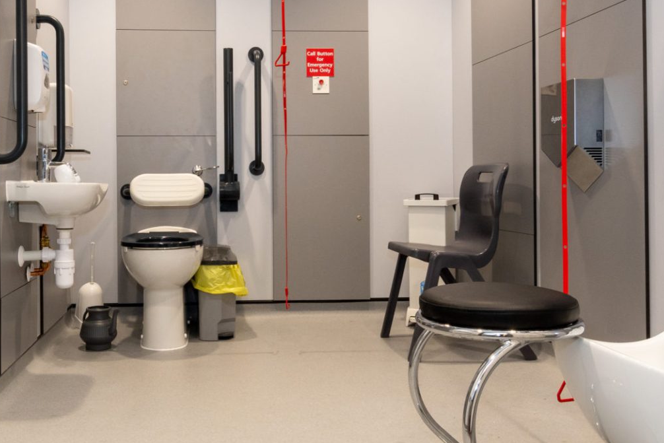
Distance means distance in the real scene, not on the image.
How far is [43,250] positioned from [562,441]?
2.03 m

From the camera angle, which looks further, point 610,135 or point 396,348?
point 396,348

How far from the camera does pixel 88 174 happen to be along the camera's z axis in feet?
13.2

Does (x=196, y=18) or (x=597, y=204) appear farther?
(x=196, y=18)

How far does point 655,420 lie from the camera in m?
1.58

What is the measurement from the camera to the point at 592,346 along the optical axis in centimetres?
167

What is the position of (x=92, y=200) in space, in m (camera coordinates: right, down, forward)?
(-0.95, -0.08, 2.78)

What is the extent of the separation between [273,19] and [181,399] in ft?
7.95

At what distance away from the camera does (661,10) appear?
242 cm

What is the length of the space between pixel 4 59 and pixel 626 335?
247 cm

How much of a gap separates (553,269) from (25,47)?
230cm

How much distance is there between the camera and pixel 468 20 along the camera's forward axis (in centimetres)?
408

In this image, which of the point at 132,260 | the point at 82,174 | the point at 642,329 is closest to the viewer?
the point at 642,329

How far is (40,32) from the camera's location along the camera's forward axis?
3.30 meters

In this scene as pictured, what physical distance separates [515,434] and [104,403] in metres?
1.38

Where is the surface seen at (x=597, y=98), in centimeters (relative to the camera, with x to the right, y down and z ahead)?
(99, -47, 276)

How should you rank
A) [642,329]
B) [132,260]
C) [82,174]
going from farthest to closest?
[82,174]
[132,260]
[642,329]

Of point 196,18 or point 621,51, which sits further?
point 196,18

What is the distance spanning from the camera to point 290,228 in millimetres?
4256

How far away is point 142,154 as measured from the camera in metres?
4.10

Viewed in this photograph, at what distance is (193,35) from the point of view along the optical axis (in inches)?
162

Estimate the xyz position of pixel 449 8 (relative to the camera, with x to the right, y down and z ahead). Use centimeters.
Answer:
(71, -130, 435)

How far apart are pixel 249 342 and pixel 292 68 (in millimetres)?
1657
